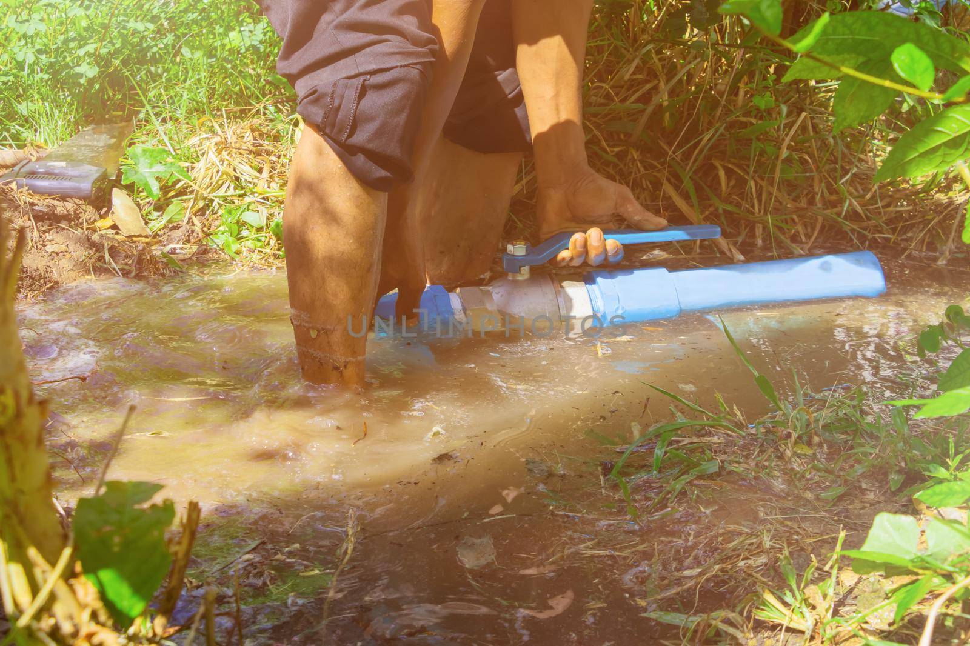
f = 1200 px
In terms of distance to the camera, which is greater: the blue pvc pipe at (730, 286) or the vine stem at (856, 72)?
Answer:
The blue pvc pipe
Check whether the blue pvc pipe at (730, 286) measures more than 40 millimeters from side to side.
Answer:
Yes
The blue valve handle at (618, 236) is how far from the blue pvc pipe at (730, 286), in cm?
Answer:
18.0 centimeters
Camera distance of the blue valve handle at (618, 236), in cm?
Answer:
163.2 centimeters
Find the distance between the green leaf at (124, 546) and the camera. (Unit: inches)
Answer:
32.1 inches
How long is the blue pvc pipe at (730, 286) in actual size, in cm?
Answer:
40.9 centimeters
